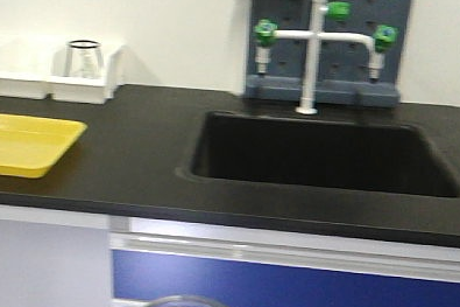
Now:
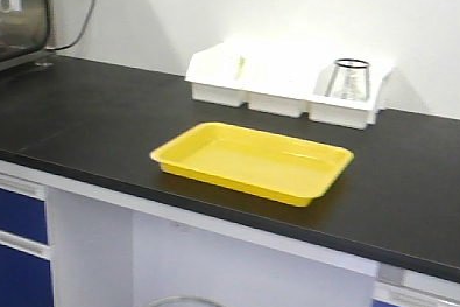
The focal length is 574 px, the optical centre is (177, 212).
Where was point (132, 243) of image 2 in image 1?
out of view
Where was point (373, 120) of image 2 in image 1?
[110, 95]
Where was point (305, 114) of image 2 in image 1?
[49, 96]
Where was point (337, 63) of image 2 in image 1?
[69, 45]
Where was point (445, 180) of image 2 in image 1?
[167, 139]
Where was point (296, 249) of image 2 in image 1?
[37, 216]
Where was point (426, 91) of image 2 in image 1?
[155, 65]
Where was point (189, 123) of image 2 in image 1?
out of view
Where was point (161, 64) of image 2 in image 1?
out of view
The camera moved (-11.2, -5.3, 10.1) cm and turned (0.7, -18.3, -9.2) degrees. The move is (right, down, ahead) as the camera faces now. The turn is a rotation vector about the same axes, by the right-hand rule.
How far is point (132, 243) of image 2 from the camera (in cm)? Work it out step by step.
Match in image 1: out of view, so can't triangulate
Depth by eye ~ 160.2 cm
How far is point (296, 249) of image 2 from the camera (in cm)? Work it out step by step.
Match in image 1: (37, 216)
Lens distortion: small
Corrected for the turn = (37, 216) rotated by (-0.7, 18.3, 9.2) degrees = (223, 216)
Parallax in x = 223 - 296 = -73 px
Pixels from centre = 223 - 177 = 46 px
Depth = (focal length * move right - pixels from centre * move ahead) / parallax = (574 * (-11.2) - 46 * 10.1) / (-73) = (-6428.8 - 464.6) / (-73) = -6893.4 / (-73) = 94.4 cm
